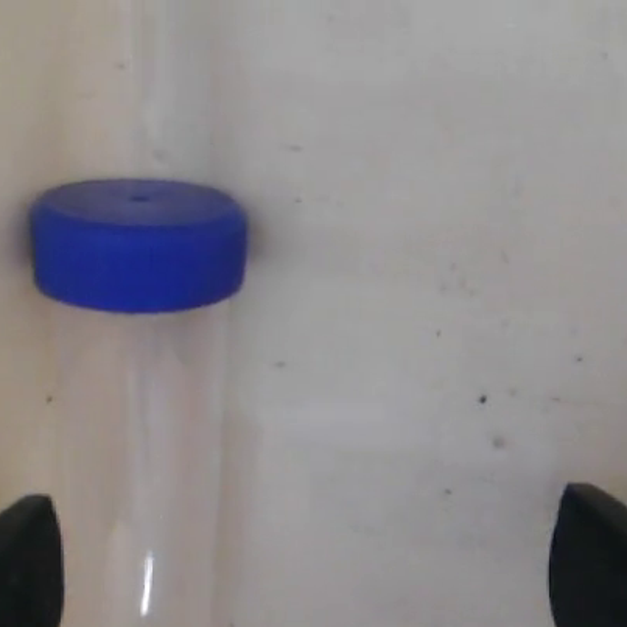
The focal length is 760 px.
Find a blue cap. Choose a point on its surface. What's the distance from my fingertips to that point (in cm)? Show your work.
Where the fingertips would meet: at (304, 544), depth ≈ 12.0 cm
Blue cap: at (137, 246), depth ≈ 11.1 cm
Forward = object depth - fingertip depth = 11.1 - 12.0 = -0.9 cm
Right of the fingertips ≈ -2.4 cm
Down from the fingertips ≈ -4.6 cm
Straight-line distance = √(forward² + right² + down²) = √((-0.9)² + (-2.4)² + (-4.6)²) = 5.3 cm
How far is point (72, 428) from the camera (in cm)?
14.9
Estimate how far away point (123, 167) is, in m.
0.137
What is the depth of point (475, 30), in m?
0.115
